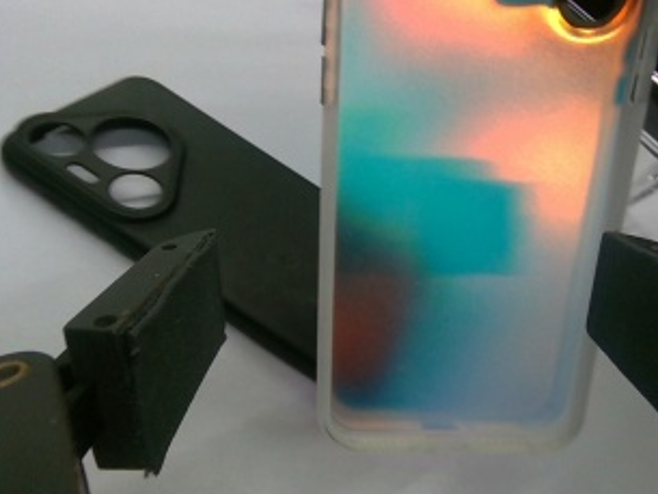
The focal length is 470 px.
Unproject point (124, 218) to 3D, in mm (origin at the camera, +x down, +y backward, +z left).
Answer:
(-10, -170, 72)

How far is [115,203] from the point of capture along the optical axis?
17.2cm

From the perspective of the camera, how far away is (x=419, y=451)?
0.164m

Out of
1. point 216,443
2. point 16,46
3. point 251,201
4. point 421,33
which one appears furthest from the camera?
point 16,46

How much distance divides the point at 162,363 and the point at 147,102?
16.6 centimetres

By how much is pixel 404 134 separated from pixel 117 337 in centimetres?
7.9

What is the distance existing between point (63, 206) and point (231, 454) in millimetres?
106

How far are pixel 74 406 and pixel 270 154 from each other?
0.583ft

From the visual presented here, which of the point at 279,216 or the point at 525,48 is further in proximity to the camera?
the point at 279,216

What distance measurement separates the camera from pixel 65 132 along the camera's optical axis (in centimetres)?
18.8

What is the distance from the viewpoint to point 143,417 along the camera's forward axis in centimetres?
7.3

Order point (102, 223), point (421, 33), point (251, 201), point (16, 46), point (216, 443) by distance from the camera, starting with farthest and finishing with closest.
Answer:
1. point (16, 46)
2. point (251, 201)
3. point (102, 223)
4. point (216, 443)
5. point (421, 33)

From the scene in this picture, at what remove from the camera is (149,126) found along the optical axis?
0.667ft

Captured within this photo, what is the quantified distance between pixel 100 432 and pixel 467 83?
104mm

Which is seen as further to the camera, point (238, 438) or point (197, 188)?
point (197, 188)

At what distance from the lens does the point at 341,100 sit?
0.113 metres

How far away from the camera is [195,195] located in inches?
7.38

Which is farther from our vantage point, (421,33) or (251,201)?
(251,201)

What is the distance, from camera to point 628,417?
0.204 meters

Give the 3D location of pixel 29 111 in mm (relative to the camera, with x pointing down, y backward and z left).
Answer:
(-56, -200, 123)

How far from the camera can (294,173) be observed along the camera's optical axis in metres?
0.213

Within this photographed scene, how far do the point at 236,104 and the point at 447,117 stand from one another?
15.7 cm

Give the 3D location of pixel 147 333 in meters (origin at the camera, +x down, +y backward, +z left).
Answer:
(0.013, -0.072, 0.027)
